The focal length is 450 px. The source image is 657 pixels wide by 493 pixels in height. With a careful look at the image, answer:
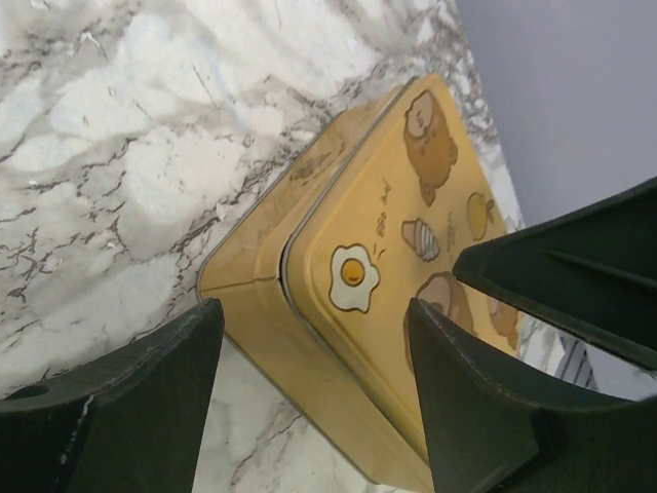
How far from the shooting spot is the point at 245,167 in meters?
0.237

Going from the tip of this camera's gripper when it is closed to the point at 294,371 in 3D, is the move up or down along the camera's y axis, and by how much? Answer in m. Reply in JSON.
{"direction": "down", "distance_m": 0.036}

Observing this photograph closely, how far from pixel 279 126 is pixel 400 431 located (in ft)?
0.574

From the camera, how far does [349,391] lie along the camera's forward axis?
0.192 metres

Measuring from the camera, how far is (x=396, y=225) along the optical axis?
0.210m

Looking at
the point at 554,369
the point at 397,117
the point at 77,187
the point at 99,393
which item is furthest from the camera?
the point at 554,369

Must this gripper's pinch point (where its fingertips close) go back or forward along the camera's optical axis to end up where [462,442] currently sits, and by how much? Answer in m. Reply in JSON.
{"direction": "back", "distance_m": 0.062}

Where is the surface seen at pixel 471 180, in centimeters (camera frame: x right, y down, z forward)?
(9.2, -4.3, 28.5)

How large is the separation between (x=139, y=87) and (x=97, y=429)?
0.172 metres

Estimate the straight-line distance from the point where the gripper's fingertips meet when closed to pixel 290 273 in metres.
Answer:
0.022

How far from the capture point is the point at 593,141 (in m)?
0.470

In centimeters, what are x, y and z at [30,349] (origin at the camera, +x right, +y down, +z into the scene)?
(-10.5, 3.6, 15.6)

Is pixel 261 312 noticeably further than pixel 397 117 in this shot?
No

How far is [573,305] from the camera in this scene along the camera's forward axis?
6.31 inches

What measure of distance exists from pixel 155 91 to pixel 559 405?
0.677 ft

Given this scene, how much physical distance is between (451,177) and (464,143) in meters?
0.036

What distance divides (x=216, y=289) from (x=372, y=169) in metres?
0.087

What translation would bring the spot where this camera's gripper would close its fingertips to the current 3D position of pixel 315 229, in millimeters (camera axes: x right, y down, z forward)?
(0, -27, 21)

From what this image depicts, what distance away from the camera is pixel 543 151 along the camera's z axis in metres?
0.503

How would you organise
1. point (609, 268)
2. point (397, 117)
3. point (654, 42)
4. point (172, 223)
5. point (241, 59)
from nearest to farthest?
point (609, 268)
point (172, 223)
point (397, 117)
point (241, 59)
point (654, 42)

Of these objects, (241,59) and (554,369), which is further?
(554,369)

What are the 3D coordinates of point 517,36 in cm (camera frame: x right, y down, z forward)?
(20.5, -22.7, 47.6)

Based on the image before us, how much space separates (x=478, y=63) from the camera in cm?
50.7

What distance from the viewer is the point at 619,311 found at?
0.498 ft

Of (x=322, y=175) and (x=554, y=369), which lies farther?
(x=554, y=369)

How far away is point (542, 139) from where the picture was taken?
1.638 ft

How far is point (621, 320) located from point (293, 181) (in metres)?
0.156
